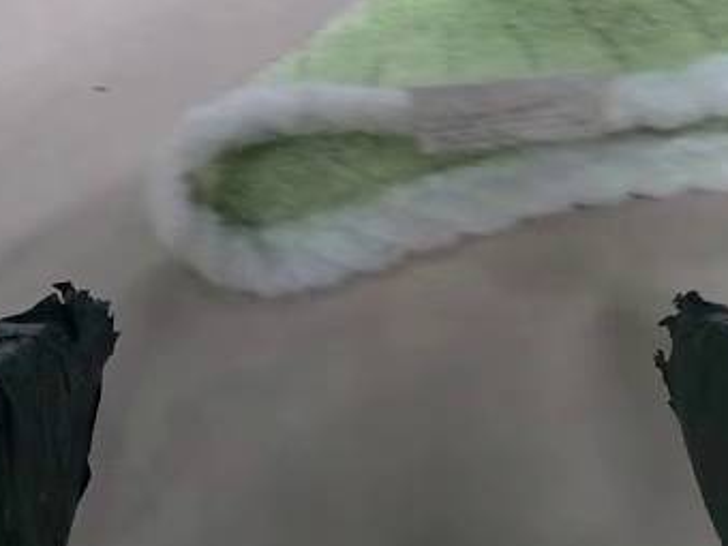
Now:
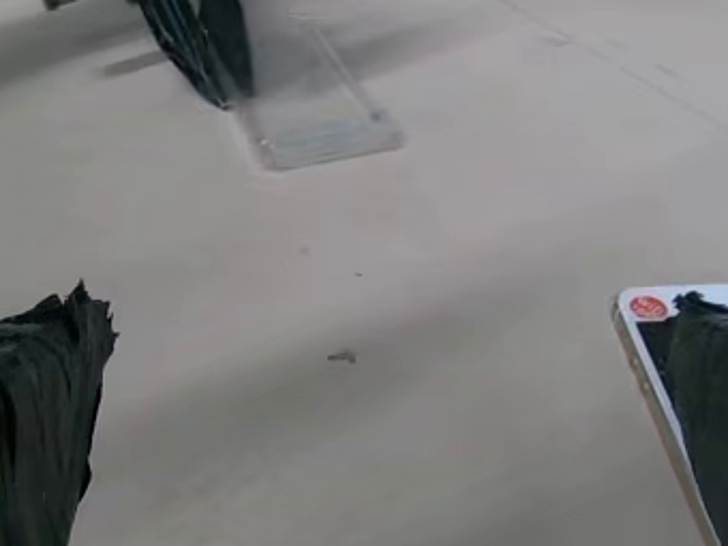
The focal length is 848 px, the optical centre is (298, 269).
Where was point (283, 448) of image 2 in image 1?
out of view
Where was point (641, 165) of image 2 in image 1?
out of view
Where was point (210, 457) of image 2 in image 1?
out of view
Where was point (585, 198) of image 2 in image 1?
out of view
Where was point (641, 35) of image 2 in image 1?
out of view
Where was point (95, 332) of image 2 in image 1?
on the gripper
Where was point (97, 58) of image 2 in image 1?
out of view
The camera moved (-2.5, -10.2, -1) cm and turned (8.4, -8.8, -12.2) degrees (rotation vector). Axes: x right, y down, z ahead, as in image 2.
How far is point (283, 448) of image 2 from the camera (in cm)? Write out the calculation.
Same point in image 1: out of view, so can't triangulate
Depth ~ 21.6 cm
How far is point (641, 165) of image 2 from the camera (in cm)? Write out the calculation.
Same point in image 1: out of view, so can't triangulate
Depth ~ 29.9 cm
